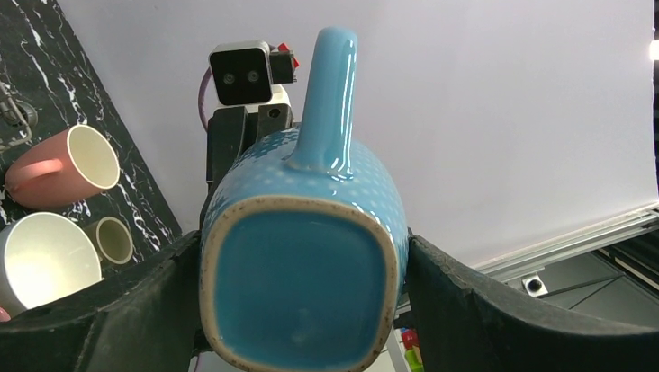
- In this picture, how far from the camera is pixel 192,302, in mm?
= 121
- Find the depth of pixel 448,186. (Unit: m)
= 0.793
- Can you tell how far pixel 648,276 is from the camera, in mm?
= 2943
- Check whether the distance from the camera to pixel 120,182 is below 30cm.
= no
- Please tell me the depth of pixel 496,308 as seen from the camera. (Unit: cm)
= 7.7
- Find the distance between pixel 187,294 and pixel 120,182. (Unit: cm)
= 62.3
